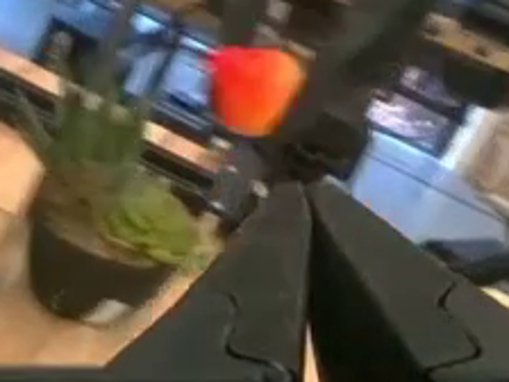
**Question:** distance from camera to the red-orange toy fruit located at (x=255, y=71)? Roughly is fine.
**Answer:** 0.25 meters.

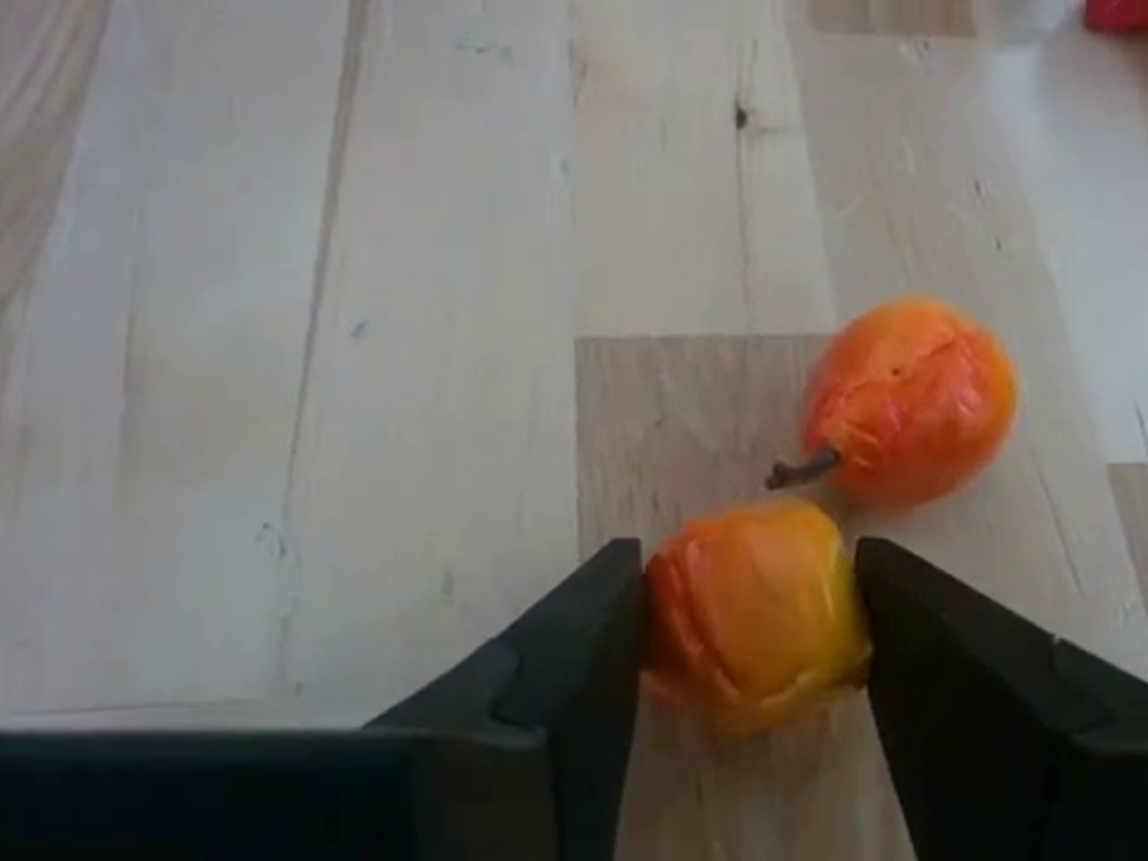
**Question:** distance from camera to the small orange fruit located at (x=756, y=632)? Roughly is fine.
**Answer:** 0.09 meters.

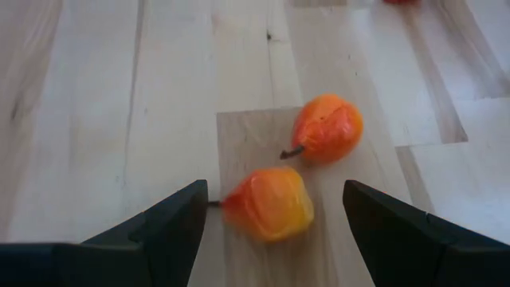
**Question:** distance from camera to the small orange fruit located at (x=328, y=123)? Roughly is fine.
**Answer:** 0.11 meters.

